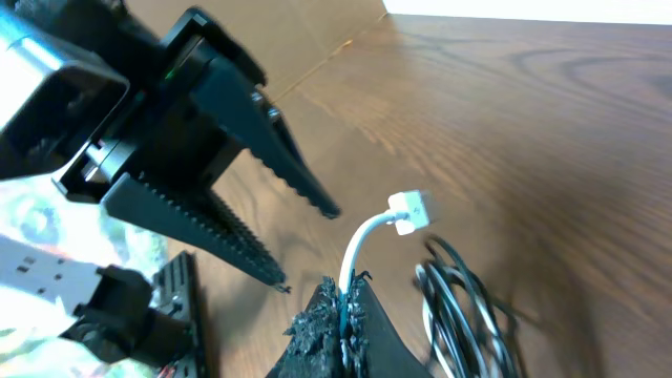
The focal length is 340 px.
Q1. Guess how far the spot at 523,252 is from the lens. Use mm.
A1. approx. 335 mm

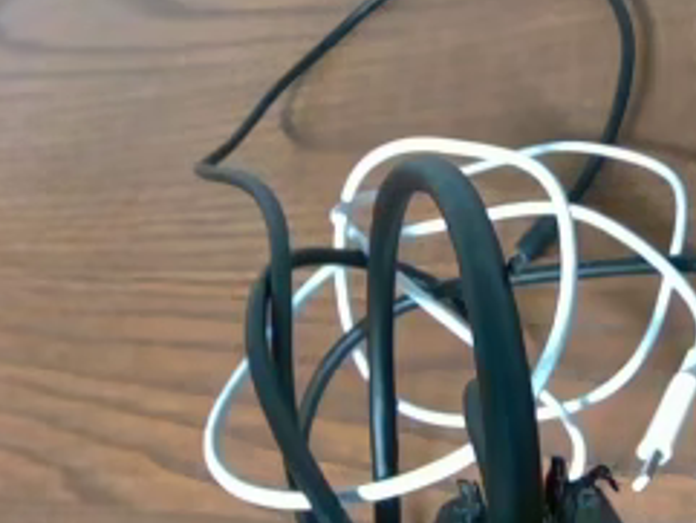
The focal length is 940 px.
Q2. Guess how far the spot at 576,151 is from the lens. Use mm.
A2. approx. 311 mm

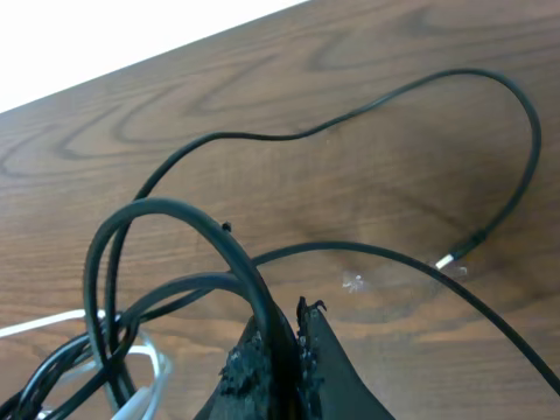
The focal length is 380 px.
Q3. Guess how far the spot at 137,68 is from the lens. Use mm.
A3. approx. 469 mm

